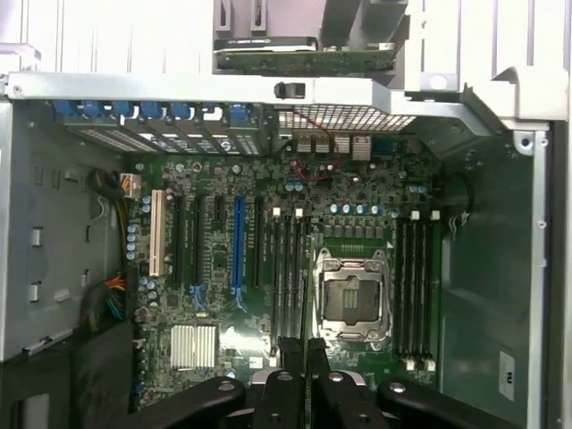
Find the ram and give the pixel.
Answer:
(307, 286)

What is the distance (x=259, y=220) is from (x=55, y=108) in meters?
0.193

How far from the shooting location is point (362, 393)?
92 millimetres

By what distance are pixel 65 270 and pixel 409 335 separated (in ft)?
1.049

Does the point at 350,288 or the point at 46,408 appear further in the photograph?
the point at 350,288

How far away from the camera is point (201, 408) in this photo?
8.3 centimetres

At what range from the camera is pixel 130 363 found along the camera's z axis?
331 millimetres

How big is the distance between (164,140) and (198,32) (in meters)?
0.156

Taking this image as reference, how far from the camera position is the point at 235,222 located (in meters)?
0.352

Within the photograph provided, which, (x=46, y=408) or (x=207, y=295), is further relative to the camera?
(x=207, y=295)

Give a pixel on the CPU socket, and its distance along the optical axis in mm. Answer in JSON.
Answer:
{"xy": [352, 299], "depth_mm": 357}

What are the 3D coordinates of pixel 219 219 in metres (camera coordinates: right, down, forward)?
(-0.066, 0.001, 0.356)

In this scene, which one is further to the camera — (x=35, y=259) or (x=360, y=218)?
(x=360, y=218)

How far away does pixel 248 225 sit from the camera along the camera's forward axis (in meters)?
0.361

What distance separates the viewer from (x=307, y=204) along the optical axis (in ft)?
1.185

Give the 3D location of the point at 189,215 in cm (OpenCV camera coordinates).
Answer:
(-9.8, -0.3, 36.2)

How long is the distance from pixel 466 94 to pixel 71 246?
31.2 cm

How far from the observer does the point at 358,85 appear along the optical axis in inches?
8.32

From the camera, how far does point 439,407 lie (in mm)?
84
